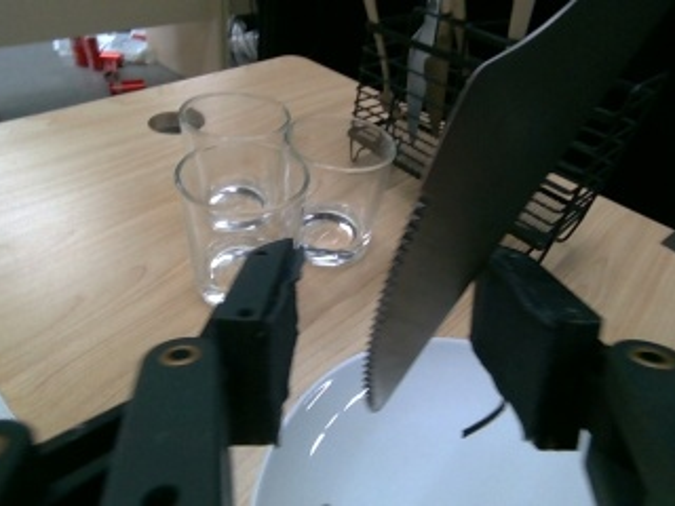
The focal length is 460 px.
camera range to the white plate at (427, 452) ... 23 centimeters
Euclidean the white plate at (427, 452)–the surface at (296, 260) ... 17 centimeters
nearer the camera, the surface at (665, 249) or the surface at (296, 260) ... the surface at (296, 260)
